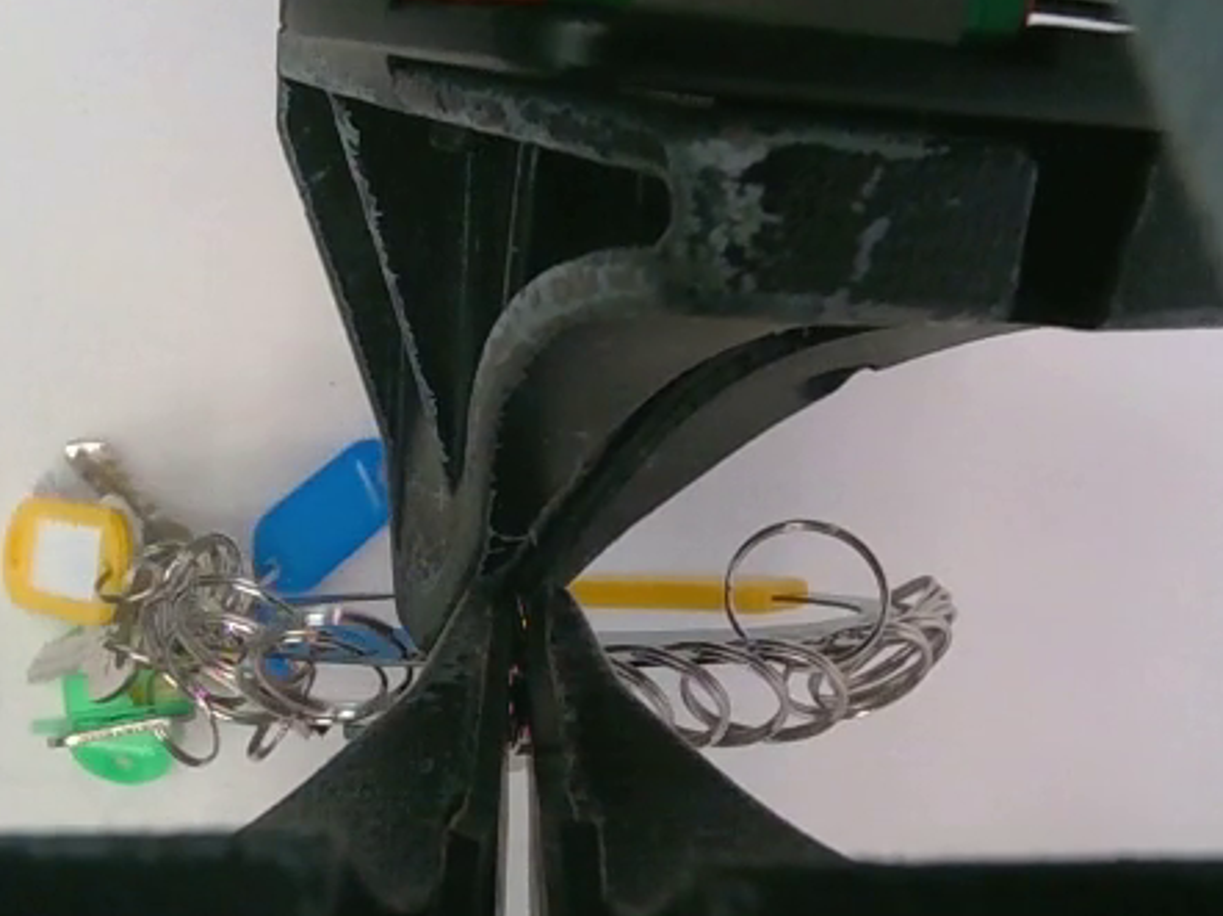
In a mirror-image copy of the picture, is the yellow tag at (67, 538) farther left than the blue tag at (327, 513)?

no

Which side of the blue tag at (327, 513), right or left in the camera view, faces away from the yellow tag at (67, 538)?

right

